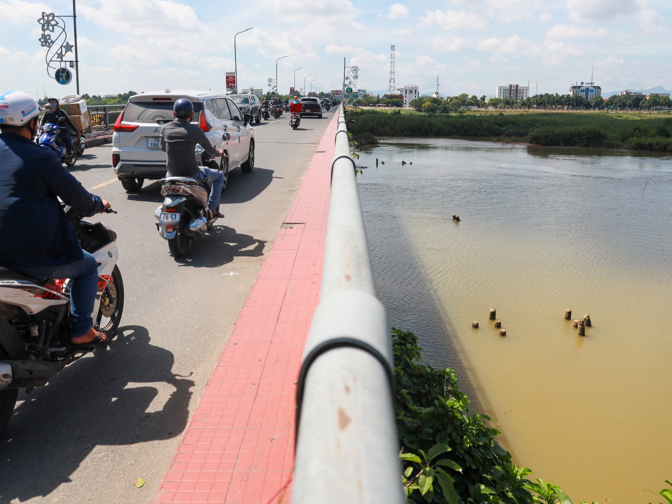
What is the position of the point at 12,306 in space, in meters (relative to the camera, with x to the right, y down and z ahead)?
(-1.82, 0.31, 3.40)

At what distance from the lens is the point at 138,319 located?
531 cm

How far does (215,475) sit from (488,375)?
412 cm

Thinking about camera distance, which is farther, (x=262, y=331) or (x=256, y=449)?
(x=262, y=331)

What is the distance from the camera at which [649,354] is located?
7041 millimetres

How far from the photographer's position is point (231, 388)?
3796 mm

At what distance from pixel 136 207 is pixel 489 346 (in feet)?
20.6

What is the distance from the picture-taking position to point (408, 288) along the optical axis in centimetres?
879

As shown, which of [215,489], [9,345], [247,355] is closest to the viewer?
[215,489]

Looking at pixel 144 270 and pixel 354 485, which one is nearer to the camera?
pixel 354 485

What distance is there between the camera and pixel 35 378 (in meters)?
3.40

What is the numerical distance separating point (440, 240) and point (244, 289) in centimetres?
637

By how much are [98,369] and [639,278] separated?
854cm

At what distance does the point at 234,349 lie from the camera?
4.36 meters

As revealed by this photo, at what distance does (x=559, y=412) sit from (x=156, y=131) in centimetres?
807

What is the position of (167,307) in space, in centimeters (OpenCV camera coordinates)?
(-158, 52, 562)

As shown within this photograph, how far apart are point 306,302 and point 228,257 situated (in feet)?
7.73

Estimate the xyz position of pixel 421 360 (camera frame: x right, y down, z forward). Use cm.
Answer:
(89, 113, 629)

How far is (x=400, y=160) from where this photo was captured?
2648 centimetres

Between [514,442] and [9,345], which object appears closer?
[9,345]

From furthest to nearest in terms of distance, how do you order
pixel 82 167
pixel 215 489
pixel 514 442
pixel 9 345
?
pixel 82 167
pixel 514 442
pixel 9 345
pixel 215 489

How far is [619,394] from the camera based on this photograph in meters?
6.15

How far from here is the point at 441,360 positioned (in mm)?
6547
